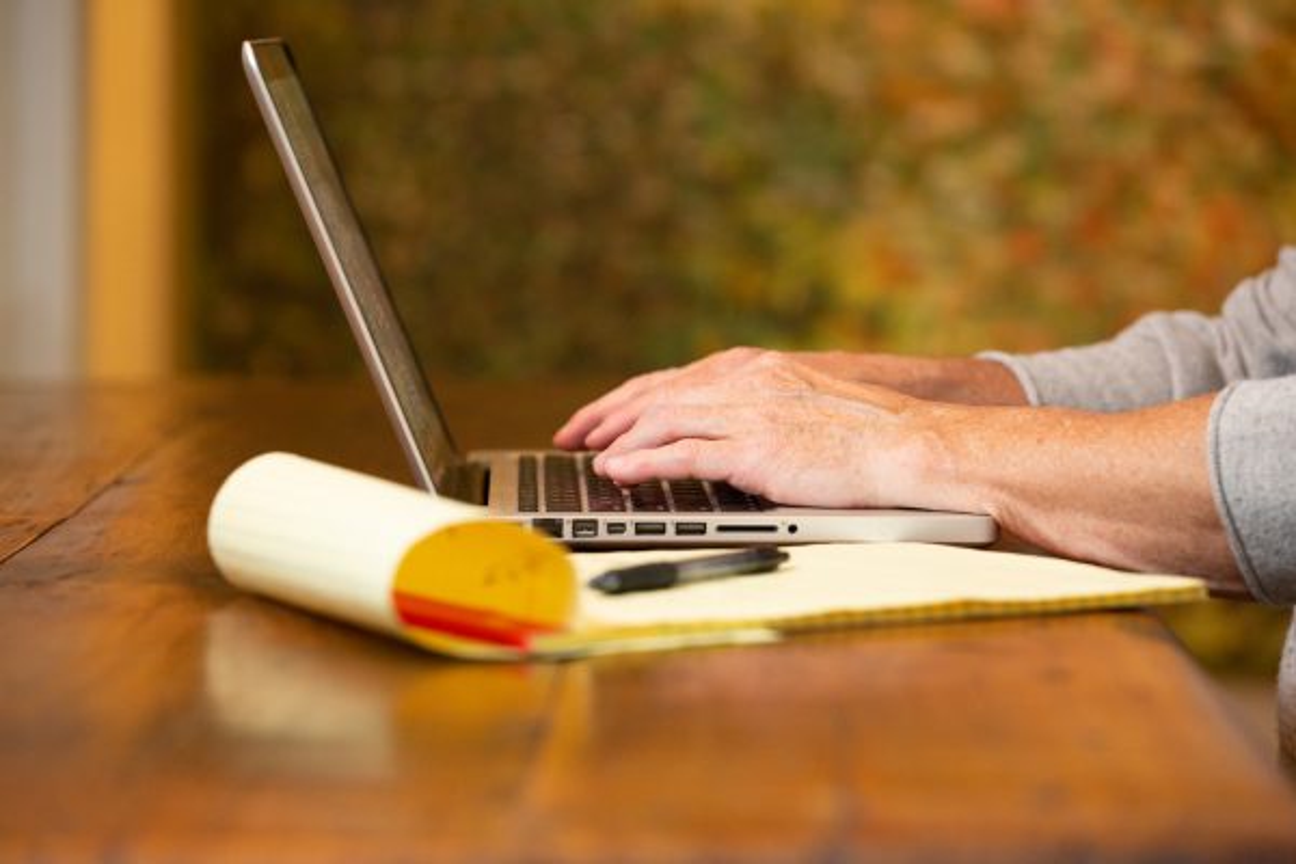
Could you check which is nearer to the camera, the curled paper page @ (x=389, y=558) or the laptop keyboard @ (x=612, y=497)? Looks like the curled paper page.
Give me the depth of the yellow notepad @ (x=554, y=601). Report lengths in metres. Looks like 1.088 metres.
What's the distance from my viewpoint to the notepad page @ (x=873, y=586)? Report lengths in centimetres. It's 115.9 centimetres away.
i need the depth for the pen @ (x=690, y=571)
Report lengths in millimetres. Roughly 1150 millimetres.
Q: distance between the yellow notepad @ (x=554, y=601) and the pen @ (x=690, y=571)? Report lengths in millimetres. roughly 78 millimetres
